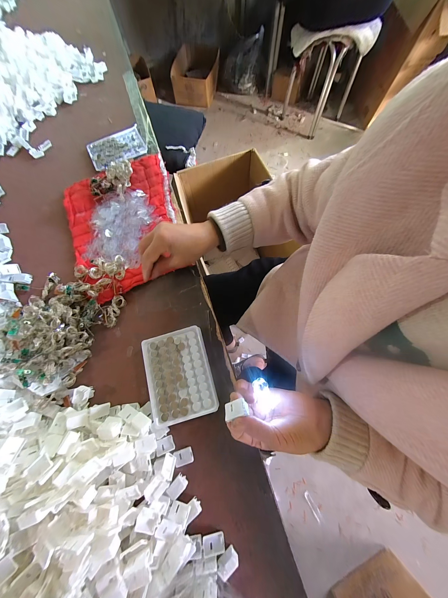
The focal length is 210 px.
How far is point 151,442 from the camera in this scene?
0.951 ft

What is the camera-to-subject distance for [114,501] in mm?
254

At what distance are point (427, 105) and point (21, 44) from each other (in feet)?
3.31

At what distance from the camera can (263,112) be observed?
1.55 metres

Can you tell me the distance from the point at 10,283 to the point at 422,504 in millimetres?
713

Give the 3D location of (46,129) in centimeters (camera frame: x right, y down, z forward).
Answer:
(-47.3, -45.2, 54.9)

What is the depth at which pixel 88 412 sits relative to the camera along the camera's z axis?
12.07 inches

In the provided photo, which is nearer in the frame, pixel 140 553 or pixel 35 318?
pixel 140 553

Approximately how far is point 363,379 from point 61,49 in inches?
43.89

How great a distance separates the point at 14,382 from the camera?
317 millimetres

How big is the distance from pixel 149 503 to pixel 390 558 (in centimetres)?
108.7

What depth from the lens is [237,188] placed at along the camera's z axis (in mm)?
889

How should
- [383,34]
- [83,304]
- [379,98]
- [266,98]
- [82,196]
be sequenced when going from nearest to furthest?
[83,304] < [82,196] < [383,34] < [379,98] < [266,98]

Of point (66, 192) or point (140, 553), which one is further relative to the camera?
point (66, 192)

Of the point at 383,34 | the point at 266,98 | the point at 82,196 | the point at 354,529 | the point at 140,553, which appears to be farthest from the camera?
the point at 266,98

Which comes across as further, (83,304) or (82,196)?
(82,196)

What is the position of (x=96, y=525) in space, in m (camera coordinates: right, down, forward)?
(-0.148, 0.263, 0.239)

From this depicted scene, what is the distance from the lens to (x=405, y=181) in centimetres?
16.0

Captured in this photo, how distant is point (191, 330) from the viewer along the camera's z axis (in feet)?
1.10

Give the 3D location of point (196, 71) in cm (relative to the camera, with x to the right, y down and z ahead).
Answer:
(-21.9, -182.8, 165.9)

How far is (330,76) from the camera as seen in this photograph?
1.19 meters

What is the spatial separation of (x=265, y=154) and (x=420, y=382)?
162.5 cm

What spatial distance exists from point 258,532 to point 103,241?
535 millimetres
